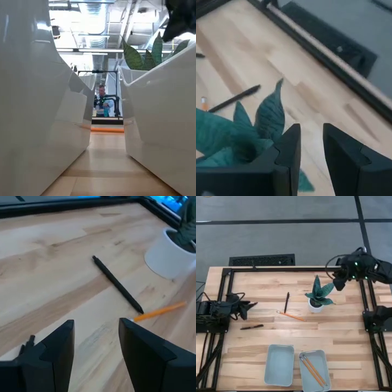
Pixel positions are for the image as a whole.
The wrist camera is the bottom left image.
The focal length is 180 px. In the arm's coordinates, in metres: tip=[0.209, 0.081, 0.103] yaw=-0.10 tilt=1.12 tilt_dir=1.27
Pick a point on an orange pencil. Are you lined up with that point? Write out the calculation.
Orange pencil: at (159, 310)
Where the gripper would land, going straight down: (48, 381)
Offset right in the image ~ 0.190 m
Offset up in the image ~ 0.138 m
Image right, in the arm's axes = (cos(yaw), sin(yaw)) = (cos(-0.10), sin(-0.10)) = (0.995, -0.100)
Image up, in the arm's axes = (-sin(yaw), cos(yaw)) = (0.100, 0.995)
Move = offset right * image right + offset up * image up = 0.190 * (0.995, -0.100) + 0.138 * (0.100, 0.995) = (0.203, 0.118) m
Target = tip + move = (0.209, 0.081) + (0.203, 0.118) = (0.412, 0.199) m
Distance to move = sqrt(0.203**2 + 0.118**2) = 0.235 m
Lined up (within 0.02 m)? 0.235 >= 0.02, so no
